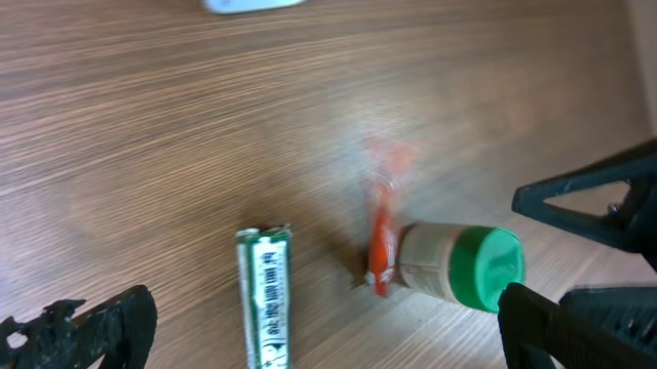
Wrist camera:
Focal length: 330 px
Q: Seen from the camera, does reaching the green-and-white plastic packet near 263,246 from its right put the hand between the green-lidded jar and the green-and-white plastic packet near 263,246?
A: yes
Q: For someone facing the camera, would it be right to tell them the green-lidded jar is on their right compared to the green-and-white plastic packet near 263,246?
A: no
